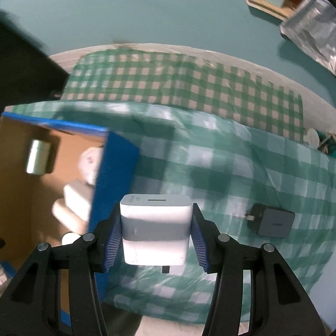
**distance camera the cardboard box at (116, 176)
Reply in plain English.**
The distance from the camera to the cardboard box at (116, 176) comes out to 16.3 cm.

**Distance, point (55, 154) to the green checked cloth at (214, 165)? Reply in plain English.**
The green checked cloth at (214, 165) lies at a distance from point (55, 154) of about 27.4 cm.

**The white charger at (156, 227) closer than 5 cm to the lens? Write 1 for yes and 0 for no.**
0

**Which has more distance from the camera: the dark charger at (272, 222) or point (258, 92)? Reply in plain English.**
Of the pair point (258, 92) and the dark charger at (272, 222), the one farther out is point (258, 92).

**What depth would a depth sensor at the camera report for the green checked cloth at (214, 165)? Reply in plain English.**
The image puts the green checked cloth at (214, 165) at a depth of 22.0 cm.

